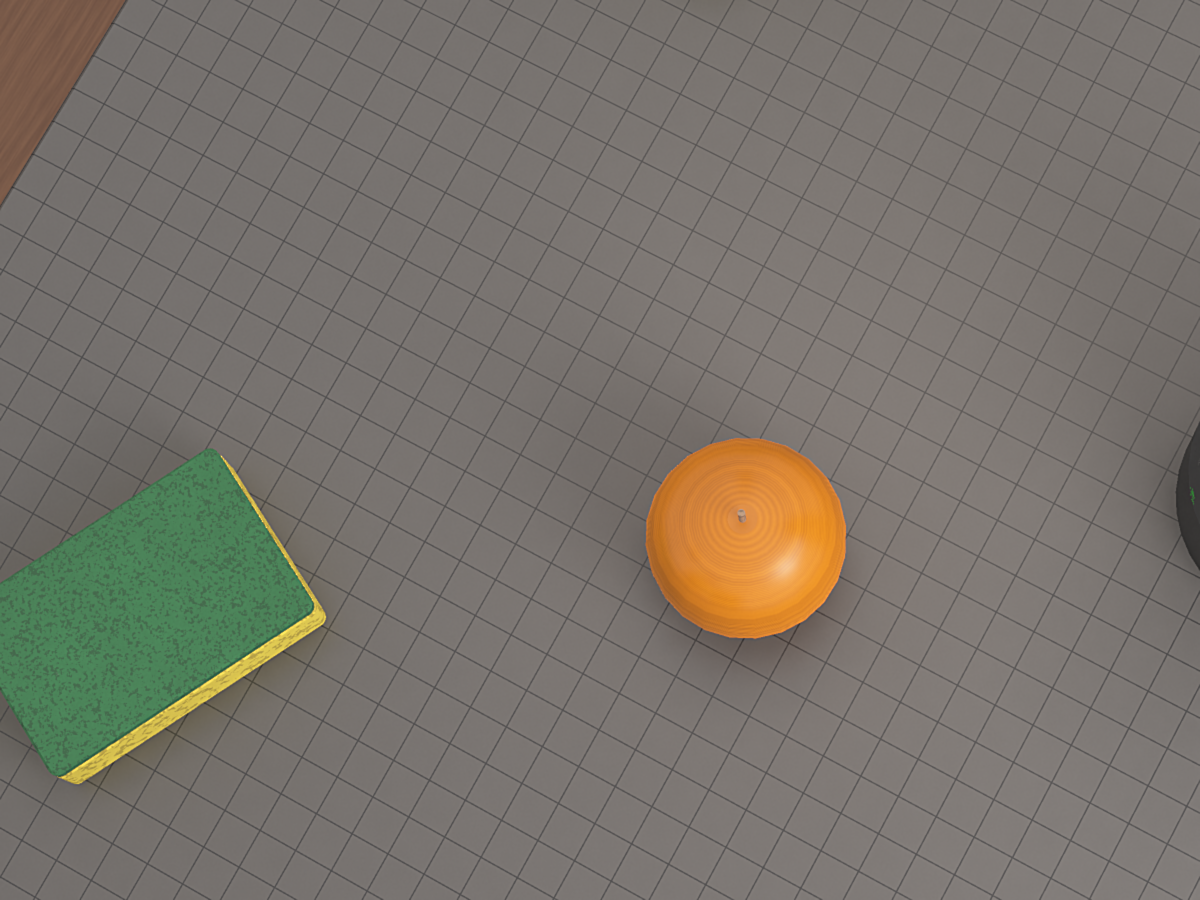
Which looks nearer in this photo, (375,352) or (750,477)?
(750,477)

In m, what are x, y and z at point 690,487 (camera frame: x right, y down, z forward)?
(0.030, 0.012, 0.953)

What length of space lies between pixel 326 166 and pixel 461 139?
0.051m

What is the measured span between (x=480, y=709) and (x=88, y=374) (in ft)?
0.625

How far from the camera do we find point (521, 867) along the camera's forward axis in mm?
986

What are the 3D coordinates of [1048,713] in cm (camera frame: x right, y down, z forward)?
(15.4, 9.0, 98.2)

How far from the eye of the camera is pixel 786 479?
0.950 metres

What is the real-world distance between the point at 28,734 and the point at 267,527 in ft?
0.355

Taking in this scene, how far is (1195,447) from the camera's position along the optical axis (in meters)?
0.940

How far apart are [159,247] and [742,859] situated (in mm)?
308

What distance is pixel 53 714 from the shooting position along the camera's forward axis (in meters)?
0.983

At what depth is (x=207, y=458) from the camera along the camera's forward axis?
99.9cm

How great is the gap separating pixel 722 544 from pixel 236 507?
0.174 m

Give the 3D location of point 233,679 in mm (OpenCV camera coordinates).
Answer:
(-128, 80, 1003)

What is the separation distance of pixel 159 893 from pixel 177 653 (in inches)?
3.35

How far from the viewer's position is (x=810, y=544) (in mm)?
947

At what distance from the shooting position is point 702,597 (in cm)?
95.0

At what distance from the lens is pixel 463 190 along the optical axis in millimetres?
1044

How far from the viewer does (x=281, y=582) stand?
98.7 cm
